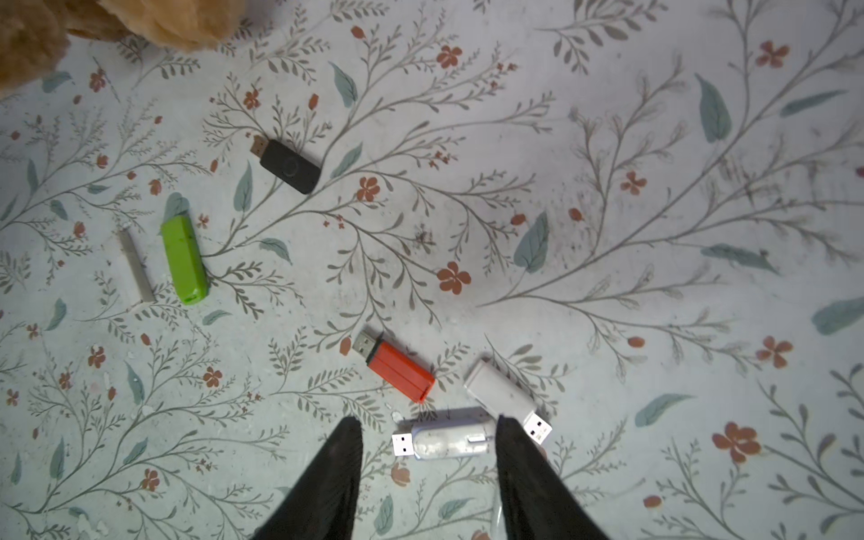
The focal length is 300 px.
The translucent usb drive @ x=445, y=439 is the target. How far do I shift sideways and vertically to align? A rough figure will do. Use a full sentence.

The gripper is lined up with the translucent usb drive @ x=445, y=439 once it moves 8 mm right and 70 mm down.

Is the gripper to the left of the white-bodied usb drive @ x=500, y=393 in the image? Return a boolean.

True

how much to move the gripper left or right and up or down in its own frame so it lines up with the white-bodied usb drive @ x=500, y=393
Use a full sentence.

It's 38 mm right and 45 mm down in the gripper's frame.

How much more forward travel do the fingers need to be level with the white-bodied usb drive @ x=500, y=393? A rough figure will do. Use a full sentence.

Only counting the approach direction, the white-bodied usb drive @ x=500, y=393 is forward of the fingertip plane by 56 mm.

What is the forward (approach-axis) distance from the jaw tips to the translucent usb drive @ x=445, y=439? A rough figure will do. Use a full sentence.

For the fingertips to be even with the translucent usb drive @ x=445, y=439, the arm must advance 48 mm.

